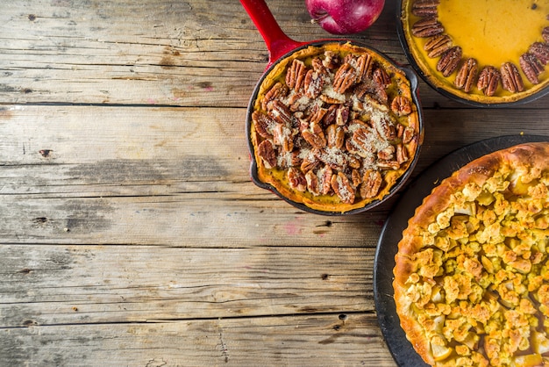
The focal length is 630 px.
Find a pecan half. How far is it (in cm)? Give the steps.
Location: (467, 75)
Edges: (461, 88), (473, 59)
Apparent size = √((473 − 461)² + (88 − 59)²) = 31 px
Actual size ≈ 3.1 cm
Depth = focal length × actual size / apparent size = 630 × 3.1 / 31 = 63.0 cm
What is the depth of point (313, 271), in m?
0.687
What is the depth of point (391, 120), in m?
0.603
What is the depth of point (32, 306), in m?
0.685
